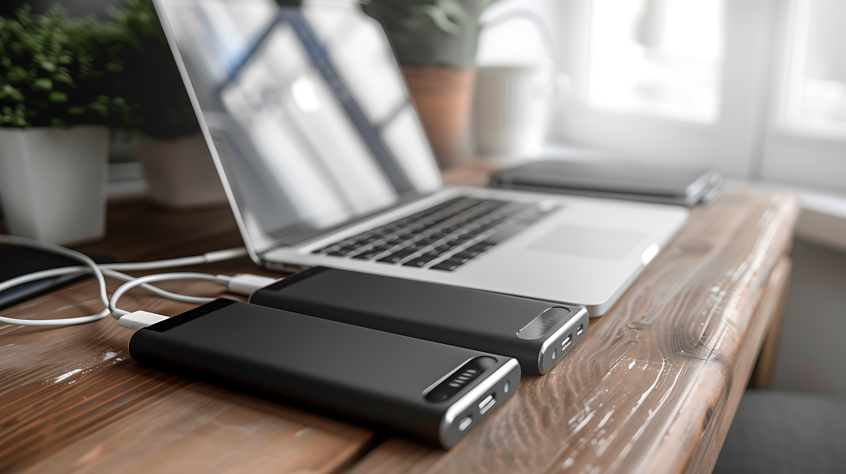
The white ceramic pot located at (512, 109) is how far from the surface at (830, 313) (cm)? Reply in plain English.
Just about 39.0cm.
the depth at the laptop keyboard located at (441, 234) (cm)? Reply in plain English.
Approximately 51.5cm.
Is the black power bank located at (332, 366) more in the foreground than the white ceramic pot located at (512, 109)? (Y/N)
Y
Does the terracotta plant pot located at (442, 107) sit beyond the 100cm mark from the camera? (Y/N)
N
Depth to the surface at (575, 23), please. Use cm. Reply in plain English.
Roughly 106.8cm.
I want to know how far the terracotta plant pot located at (442, 107) is from the laptop keyboard located at (441, 234). Use cm. Reply in plain English.
32.3cm
From the viewpoint of this shot, is the surface at (830, 313) under 100cm away? (Y/N)
Y
